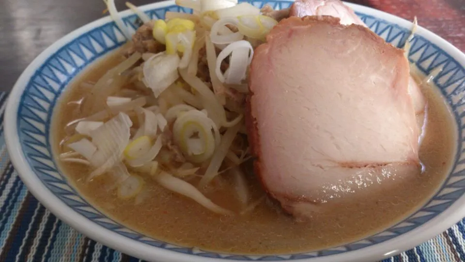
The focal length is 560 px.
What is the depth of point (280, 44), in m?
0.239
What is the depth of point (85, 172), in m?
0.254
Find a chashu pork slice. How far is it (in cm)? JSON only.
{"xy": [329, 112], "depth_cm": 23.3}
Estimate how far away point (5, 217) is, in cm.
24.9
